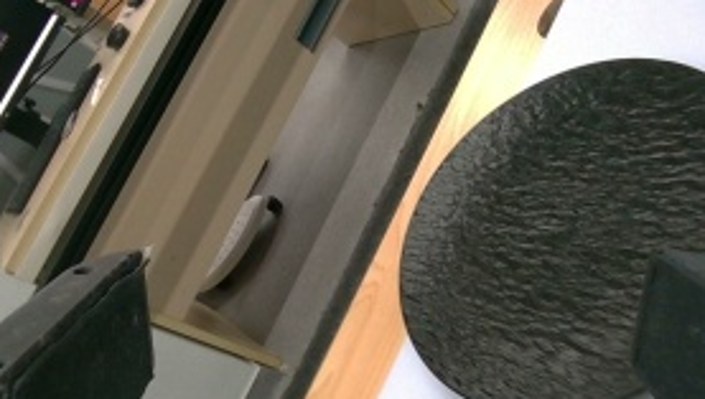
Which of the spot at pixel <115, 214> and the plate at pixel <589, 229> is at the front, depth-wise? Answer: Closer: the plate at pixel <589, 229>
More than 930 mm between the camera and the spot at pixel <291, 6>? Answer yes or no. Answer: yes
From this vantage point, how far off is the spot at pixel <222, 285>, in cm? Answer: About 194.2 cm.
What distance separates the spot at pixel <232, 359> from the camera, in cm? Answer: 139.7 cm from the camera.
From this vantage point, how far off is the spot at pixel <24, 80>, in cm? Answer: 141.8 cm.
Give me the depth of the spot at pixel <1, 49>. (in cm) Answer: It's about 138.2 cm away.
